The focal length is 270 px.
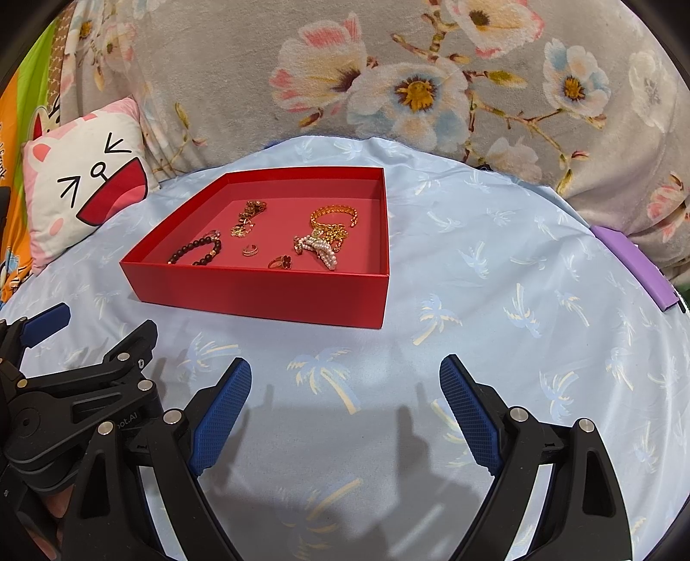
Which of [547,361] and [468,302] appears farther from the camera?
[468,302]

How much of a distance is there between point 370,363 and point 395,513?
0.096m

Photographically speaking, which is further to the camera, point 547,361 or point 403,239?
point 403,239

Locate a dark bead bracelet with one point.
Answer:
(195, 253)

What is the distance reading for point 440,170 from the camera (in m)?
0.387

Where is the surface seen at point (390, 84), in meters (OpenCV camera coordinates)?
(0.073, -0.345, 0.346)

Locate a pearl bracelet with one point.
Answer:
[321, 251]

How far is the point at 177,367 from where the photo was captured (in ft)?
0.519

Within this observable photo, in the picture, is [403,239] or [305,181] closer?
[403,239]

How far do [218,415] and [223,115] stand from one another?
554mm

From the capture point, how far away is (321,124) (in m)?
0.425

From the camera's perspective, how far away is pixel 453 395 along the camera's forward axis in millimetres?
96

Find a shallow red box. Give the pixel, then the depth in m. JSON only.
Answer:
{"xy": [268, 298], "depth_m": 0.183}

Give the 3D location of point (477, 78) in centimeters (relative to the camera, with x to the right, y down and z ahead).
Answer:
(21.6, -35.0, 29.8)

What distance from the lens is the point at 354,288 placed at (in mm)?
169

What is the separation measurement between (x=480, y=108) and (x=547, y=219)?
222mm

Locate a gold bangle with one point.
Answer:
[334,215]

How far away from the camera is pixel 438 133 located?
402mm

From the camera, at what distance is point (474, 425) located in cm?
7.5

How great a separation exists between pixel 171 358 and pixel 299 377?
101 millimetres

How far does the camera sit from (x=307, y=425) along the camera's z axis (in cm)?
13.5
